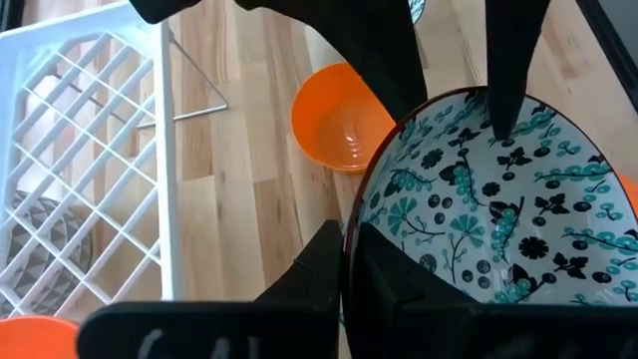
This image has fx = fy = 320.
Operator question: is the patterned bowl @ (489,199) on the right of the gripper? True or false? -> true
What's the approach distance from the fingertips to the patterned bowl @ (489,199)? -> Estimated 38mm.
